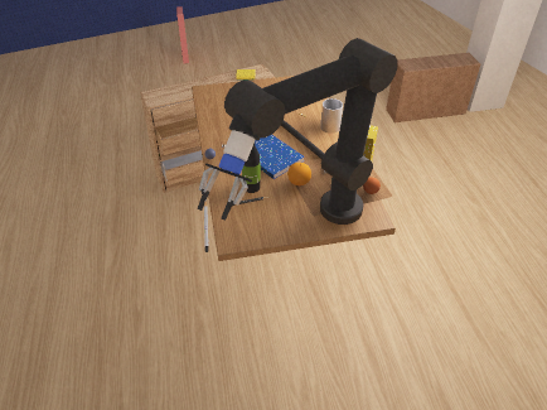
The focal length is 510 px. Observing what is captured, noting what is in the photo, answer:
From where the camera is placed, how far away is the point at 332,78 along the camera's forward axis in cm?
125.7

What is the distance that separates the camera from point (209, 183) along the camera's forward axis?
1256 millimetres

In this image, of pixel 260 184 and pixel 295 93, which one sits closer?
pixel 295 93

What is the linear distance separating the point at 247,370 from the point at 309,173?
92.3 centimetres

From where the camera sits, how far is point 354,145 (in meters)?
1.44

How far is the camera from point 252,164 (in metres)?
1.64

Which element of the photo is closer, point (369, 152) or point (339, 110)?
point (369, 152)

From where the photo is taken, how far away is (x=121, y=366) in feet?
7.06

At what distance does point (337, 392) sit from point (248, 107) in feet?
4.42

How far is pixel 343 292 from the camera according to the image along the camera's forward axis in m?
2.42

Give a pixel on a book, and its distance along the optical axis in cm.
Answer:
[276,155], 183.4 cm

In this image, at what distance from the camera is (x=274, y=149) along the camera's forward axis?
185.9 centimetres

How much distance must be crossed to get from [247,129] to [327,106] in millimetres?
815

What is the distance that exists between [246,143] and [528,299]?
1802mm

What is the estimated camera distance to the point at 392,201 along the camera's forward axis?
112.14 inches

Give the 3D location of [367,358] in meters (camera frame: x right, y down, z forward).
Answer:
(0.393, 0.640, 2.184)

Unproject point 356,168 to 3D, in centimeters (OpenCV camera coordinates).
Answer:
(23.8, -10.7, 146.4)

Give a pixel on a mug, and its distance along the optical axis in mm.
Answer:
(332, 115), 1906 mm

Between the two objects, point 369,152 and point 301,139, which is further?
point 301,139
